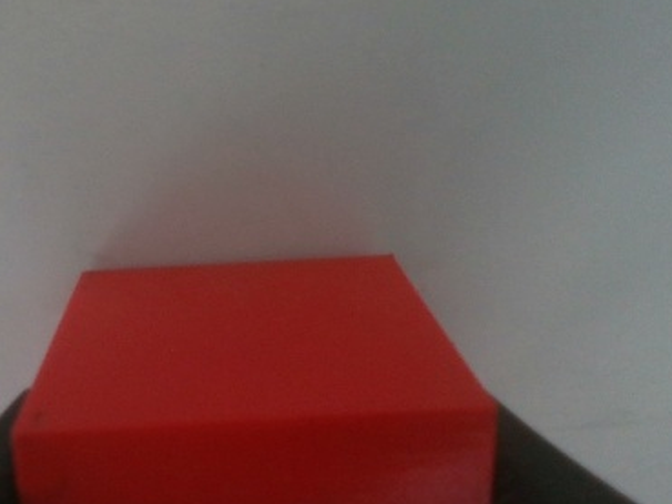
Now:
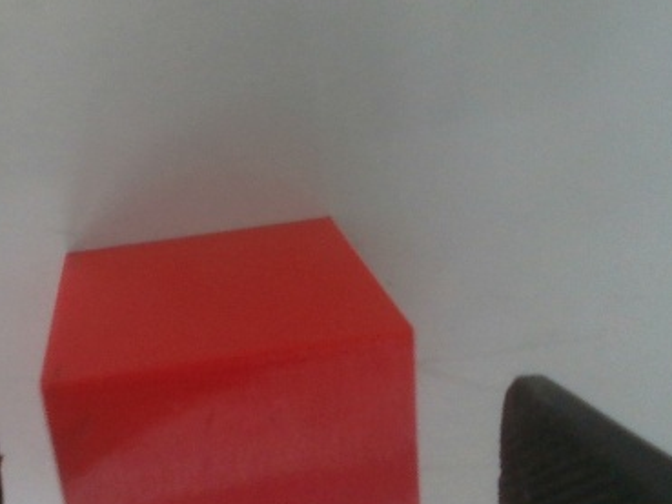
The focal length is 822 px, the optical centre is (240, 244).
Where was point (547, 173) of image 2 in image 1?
[645, 238]
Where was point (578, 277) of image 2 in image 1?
[663, 355]
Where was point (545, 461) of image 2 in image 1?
on the gripper
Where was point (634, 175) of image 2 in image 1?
out of view
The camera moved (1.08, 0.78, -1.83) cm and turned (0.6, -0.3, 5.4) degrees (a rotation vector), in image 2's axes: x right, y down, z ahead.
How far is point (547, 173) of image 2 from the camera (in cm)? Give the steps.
Match in image 1: (645, 238)
Lens distortion: small
Corrected for the turn = (645, 238) rotated by (-0.6, 0.3, -5.4) degrees = (648, 208)
Disparity in x = 648 - 547 = 101 px
Pixels from centre = 648 - 240 = 408 px
Depth = (focal length * move right - pixels from centre * move ahead) / disparity = (822 * 1.08 - 408 * (-1.83)) / 101 = (887.76 - (-746.64)) / 101 = 1634.4 / 101 = 16.2 cm
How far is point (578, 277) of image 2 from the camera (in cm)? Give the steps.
Match in image 1: (663, 355)
Lens distortion: small
Corrected for the turn = (663, 355) rotated by (-0.6, 0.3, -5.4) degrees = (678, 323)
Disparity in x = 678 - 578 = 100 px
Pixels from centre = 678 - 240 = 438 px
Depth = (focal length * move right - pixels from centre * move ahead) / disparity = (822 * 1.08 - 438 * (-1.83)) / 100 = (887.76 - (-801.54)) / 100 = 1689.3 / 100 = 16.9 cm
